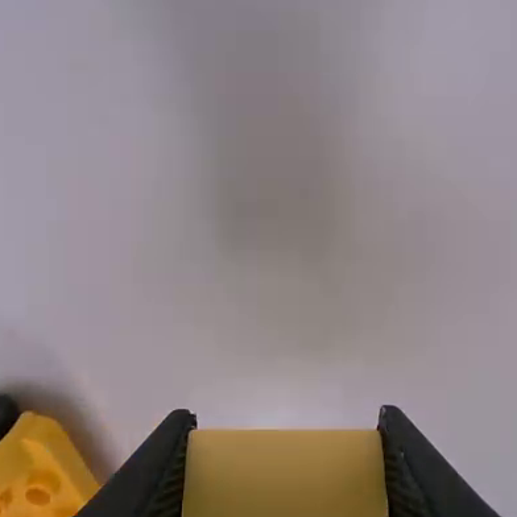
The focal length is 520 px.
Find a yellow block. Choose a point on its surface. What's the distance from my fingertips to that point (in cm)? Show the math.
Where the fingertips would meet: pixel (283, 437), depth ≈ 9.5 cm
Yellow block: pixel (268, 492), depth ≈ 7.9 cm
Ahead = object depth - fingertip depth = 7.9 - 9.5 = -1.6 cm
Right of the fingertips ≈ -0.2 cm
Down from the fingertips ≈ 0.3 cm
Distance = √(ahead² + right² + down²) = √((-1.6)² + (-0.2)² + 0.3²) = 1.6 cm
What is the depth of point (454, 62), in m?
0.12
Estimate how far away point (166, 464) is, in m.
0.07
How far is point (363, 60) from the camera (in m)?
0.12
